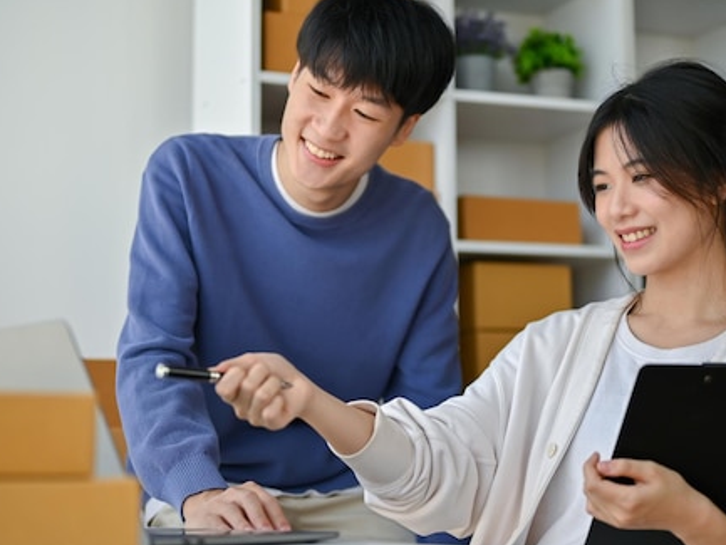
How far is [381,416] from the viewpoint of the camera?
1.36 metres

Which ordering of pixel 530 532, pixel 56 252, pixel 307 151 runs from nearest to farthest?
pixel 530 532 < pixel 307 151 < pixel 56 252

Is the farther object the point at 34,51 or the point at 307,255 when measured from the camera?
the point at 34,51

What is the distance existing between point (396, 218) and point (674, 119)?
0.66 metres

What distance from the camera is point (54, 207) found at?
2.91 metres

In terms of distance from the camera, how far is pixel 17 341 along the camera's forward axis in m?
0.95

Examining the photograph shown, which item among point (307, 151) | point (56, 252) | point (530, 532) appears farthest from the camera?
point (56, 252)

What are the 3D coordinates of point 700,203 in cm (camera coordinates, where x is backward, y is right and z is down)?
(-153, 40, -8)

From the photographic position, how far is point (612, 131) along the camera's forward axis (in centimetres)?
157

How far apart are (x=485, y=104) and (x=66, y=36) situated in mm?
996

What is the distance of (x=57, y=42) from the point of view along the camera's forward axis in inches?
116

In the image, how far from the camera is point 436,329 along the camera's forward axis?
6.71 ft

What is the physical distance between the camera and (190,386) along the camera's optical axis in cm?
175

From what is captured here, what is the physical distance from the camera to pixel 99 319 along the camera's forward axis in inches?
115

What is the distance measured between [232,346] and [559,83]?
1600 millimetres

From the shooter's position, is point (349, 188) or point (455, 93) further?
point (455, 93)

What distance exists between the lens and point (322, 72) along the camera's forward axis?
6.21 feet

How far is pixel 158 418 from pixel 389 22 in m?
0.66

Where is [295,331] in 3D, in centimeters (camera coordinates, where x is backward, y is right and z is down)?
(-197, -10, 9)

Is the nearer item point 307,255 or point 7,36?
point 307,255

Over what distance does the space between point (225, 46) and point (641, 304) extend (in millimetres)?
1570

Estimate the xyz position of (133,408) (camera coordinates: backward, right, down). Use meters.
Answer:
(-1.75, -0.31, 0.18)

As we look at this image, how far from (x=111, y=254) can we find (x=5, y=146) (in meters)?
0.33
